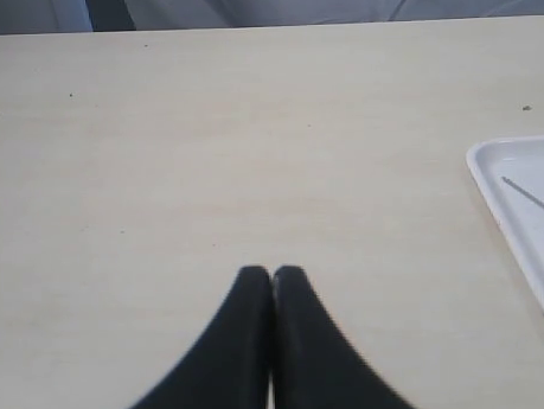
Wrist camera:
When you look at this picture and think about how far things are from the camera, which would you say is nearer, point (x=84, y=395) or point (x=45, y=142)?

point (x=84, y=395)

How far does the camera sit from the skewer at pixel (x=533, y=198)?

39.6cm

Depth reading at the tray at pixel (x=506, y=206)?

39.0cm

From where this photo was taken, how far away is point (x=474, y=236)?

37.5cm

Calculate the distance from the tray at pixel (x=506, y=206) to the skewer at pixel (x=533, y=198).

2.2cm

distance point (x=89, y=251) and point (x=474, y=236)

24.6cm

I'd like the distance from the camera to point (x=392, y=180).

42.1cm

